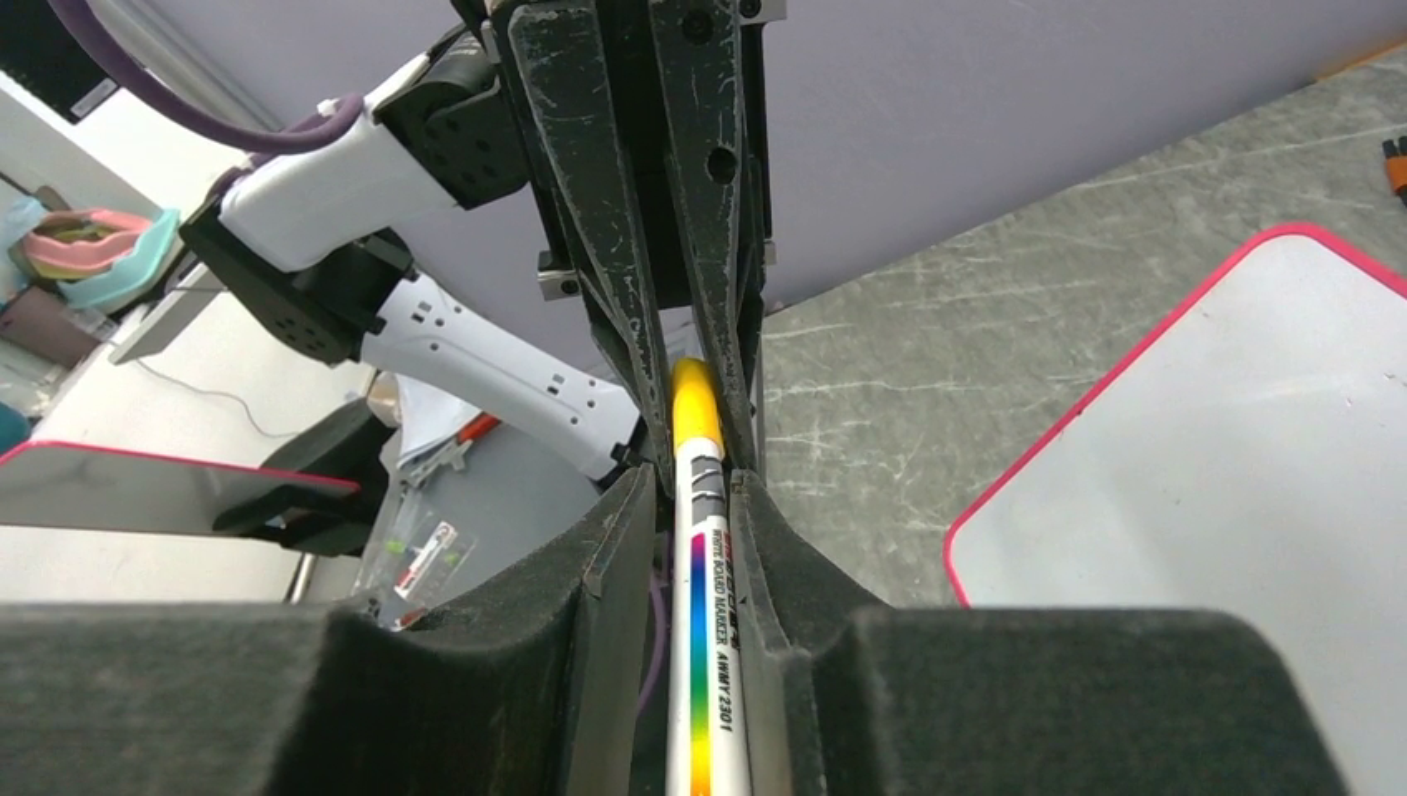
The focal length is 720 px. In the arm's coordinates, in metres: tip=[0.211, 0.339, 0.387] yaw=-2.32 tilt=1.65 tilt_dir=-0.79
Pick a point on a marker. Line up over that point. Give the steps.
Marker: at (705, 596)
Spot straight below the gripper: (688, 485)
Offset right in the image ~ 0.012 m
Offset up in the image ~ -0.035 m
Image right, in the arm's axes = (cos(yaw), sin(yaw)) = (cos(-2.32), sin(-2.32)) = (-0.681, -0.732)
Image up, in the arm's axes = (-sin(yaw), cos(yaw)) = (0.732, -0.681)
Move = offset right * image right + offset up * image up = 0.012 * (-0.681, -0.732) + (-0.035) * (0.732, -0.681) = (-0.034, 0.015) m
New position = tip + move = (0.211, 0.339) + (-0.034, 0.015) = (0.177, 0.354) m
Length of the move = sqrt((-0.034)**2 + 0.015**2) = 0.037 m
Lined up already (within 0.02 m)? 0.037 >= 0.02, so no
